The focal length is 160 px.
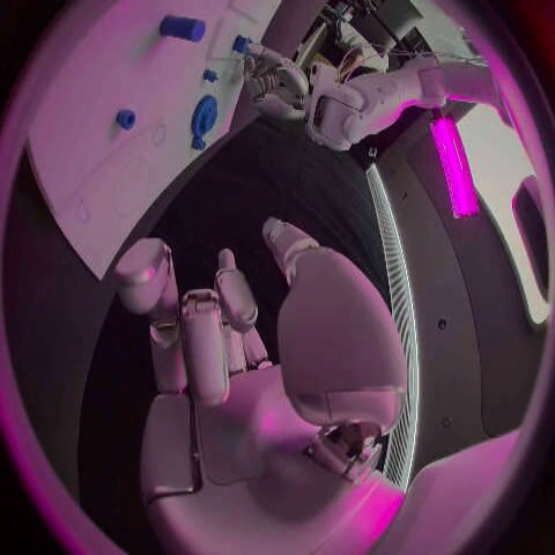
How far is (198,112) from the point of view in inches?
6.71

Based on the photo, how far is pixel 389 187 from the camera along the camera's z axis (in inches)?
84.43

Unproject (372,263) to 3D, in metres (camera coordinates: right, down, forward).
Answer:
(1.209, -0.138, 1.659)

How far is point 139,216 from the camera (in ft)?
0.555

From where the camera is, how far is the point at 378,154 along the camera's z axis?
2.522 m

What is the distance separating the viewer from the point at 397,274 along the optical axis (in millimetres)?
1679

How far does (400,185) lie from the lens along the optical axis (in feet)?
6.284

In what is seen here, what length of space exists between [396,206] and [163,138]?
2889mm

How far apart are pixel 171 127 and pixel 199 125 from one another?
60 millimetres

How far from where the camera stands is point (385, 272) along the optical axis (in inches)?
71.69

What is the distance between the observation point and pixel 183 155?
0.211 metres

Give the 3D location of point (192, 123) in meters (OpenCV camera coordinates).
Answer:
(-0.128, -0.196, 0.180)

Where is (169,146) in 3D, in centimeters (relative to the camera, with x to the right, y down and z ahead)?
(-14.9, -15.0, 16.2)

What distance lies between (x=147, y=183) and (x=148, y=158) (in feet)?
0.101

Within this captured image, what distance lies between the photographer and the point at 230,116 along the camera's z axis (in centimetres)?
29.6
